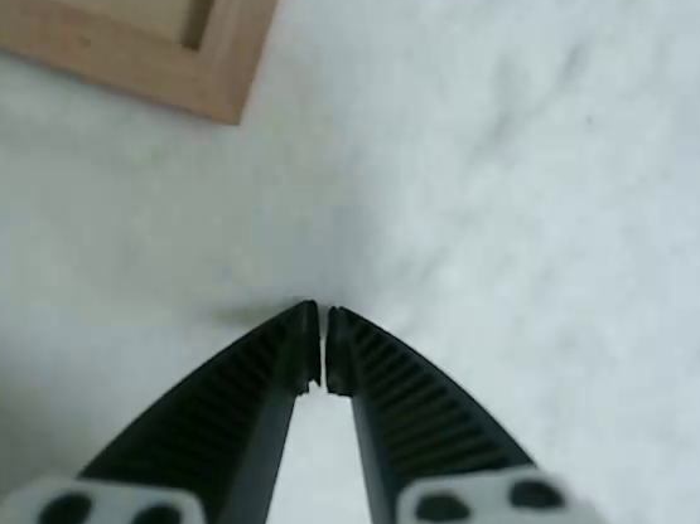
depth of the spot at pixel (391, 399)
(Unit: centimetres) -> Somewhere near 9.7 centimetres.
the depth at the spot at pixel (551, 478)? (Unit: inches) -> 3.1 inches from the camera.
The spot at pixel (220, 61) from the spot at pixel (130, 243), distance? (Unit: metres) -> It's about 0.040 metres.
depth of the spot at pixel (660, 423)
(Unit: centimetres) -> It's roughly 14.0 centimetres from the lens.
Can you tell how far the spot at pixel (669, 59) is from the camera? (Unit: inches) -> Approximately 4.5 inches.
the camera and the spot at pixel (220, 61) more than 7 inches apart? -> no
